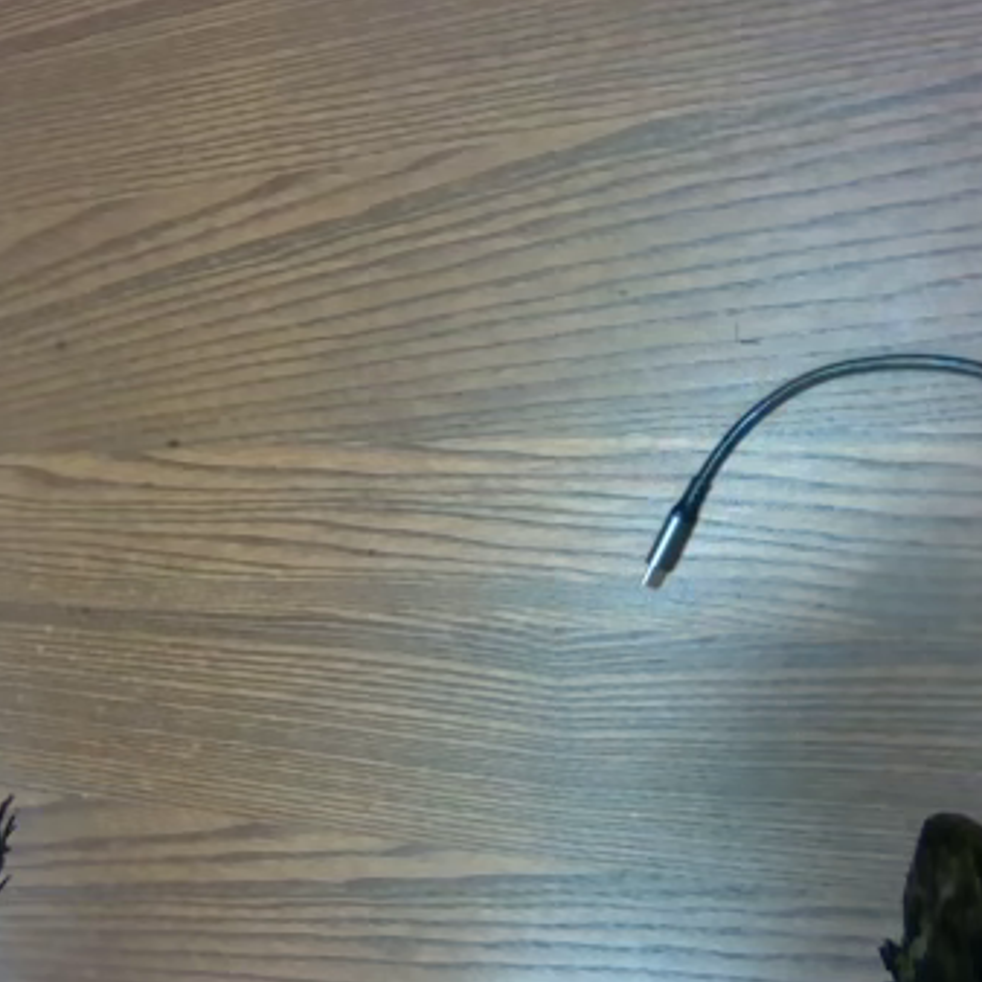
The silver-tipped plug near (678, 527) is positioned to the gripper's right.
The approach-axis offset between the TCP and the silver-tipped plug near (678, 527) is 24.2 centimetres.
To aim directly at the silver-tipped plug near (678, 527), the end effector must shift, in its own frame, down.
